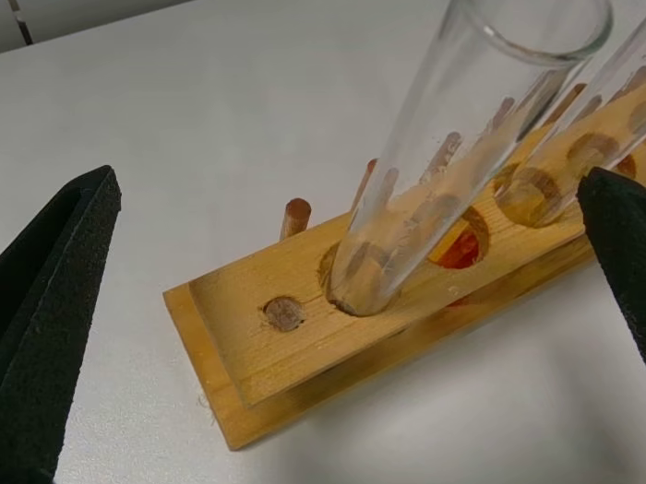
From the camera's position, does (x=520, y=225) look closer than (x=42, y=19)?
Yes

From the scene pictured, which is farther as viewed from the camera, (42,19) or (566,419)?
(42,19)

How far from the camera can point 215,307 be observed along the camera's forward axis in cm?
14.9

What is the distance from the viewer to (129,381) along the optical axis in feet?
0.741

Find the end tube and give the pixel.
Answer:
(481, 80)

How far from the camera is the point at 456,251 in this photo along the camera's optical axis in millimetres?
169

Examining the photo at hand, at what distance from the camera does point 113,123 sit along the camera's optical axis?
10.84 inches

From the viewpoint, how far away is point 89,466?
21.2cm

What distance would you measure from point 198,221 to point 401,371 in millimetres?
106

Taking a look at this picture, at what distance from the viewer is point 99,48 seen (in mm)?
294

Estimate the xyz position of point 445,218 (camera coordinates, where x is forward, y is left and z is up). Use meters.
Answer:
(0.113, -0.023, 0.004)

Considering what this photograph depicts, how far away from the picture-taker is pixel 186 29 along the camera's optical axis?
0.306 metres

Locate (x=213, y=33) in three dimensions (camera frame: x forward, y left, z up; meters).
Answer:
(0.307, 0.058, 0.111)

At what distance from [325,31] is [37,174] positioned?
16.5 cm

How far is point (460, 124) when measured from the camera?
0.292ft

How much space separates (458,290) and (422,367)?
88mm

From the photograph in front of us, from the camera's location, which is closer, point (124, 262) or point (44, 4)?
point (124, 262)
